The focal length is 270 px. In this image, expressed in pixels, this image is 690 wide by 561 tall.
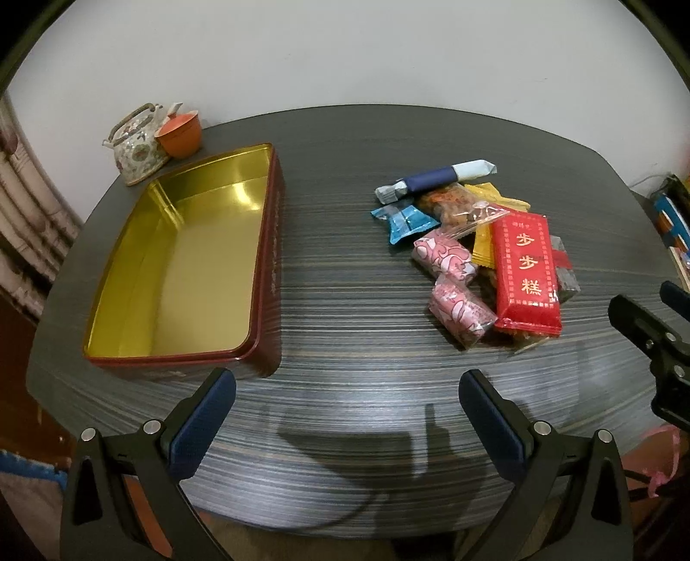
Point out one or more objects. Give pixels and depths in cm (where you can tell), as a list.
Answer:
- teapot (136,148)
- red tin (268,260): 18.0 cm

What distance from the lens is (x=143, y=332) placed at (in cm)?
19.8

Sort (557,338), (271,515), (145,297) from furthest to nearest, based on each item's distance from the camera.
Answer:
1. (145,297)
2. (557,338)
3. (271,515)

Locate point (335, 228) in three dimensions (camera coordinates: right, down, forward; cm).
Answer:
(-1.0, -6.0, 24.5)

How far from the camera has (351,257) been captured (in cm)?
22.7

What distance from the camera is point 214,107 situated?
40.0 centimetres

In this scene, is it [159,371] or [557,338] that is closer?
[159,371]

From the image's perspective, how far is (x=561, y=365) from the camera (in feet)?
0.528

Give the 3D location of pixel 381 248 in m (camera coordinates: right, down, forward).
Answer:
(0.031, -0.039, 0.230)

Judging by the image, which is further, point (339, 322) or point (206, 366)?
point (339, 322)

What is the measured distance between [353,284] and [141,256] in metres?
0.243

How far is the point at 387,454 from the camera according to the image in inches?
5.75

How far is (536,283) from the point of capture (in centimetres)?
15.9

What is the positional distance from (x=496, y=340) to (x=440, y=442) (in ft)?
0.288

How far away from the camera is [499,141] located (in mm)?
340

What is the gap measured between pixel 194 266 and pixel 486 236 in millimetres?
266

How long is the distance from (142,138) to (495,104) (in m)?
0.672

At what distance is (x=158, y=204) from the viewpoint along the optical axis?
0.266 m
